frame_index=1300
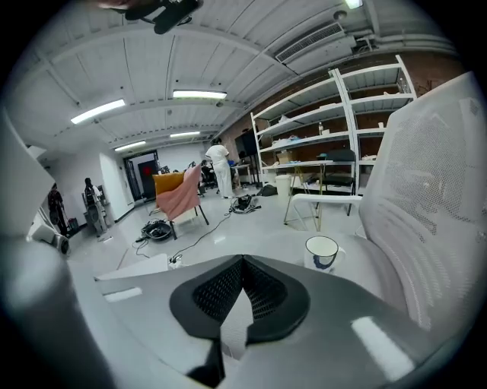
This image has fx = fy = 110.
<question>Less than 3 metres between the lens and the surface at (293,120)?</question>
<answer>Yes</answer>
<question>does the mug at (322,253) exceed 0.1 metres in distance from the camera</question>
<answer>Yes</answer>
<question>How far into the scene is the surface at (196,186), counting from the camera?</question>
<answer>1.50 metres</answer>
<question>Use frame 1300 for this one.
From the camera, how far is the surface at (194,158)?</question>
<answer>5.42 metres</answer>
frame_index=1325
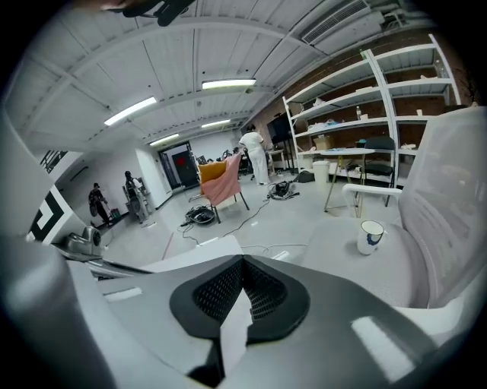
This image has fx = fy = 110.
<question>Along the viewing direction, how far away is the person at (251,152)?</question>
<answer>2.62 metres</answer>
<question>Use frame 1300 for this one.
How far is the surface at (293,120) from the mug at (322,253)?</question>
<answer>2.28 metres</answer>
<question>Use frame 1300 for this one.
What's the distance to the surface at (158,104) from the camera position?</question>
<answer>1.94 metres</answer>
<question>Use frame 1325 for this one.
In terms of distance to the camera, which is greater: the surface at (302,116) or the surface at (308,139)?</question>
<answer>The surface at (308,139)</answer>
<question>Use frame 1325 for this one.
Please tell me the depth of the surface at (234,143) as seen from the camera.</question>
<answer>5.63 metres</answer>
